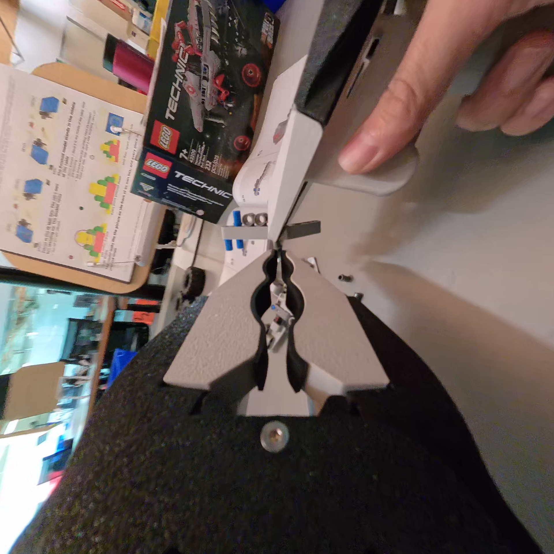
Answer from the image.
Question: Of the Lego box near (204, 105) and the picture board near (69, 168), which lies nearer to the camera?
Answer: the Lego box

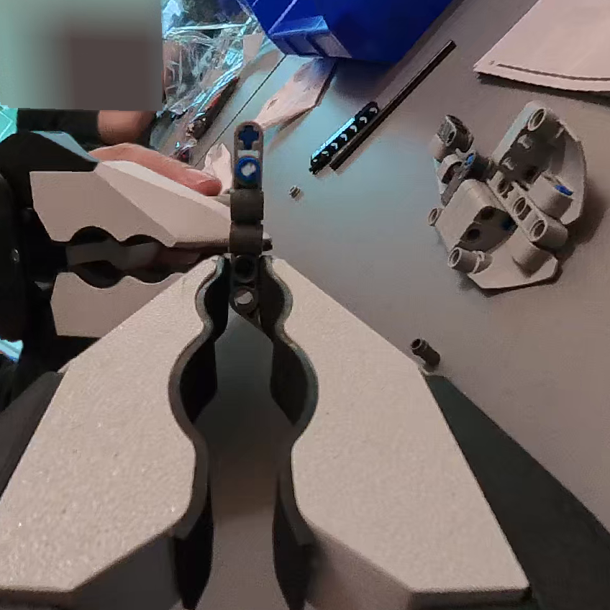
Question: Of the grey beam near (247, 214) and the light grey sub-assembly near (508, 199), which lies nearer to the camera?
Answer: the grey beam

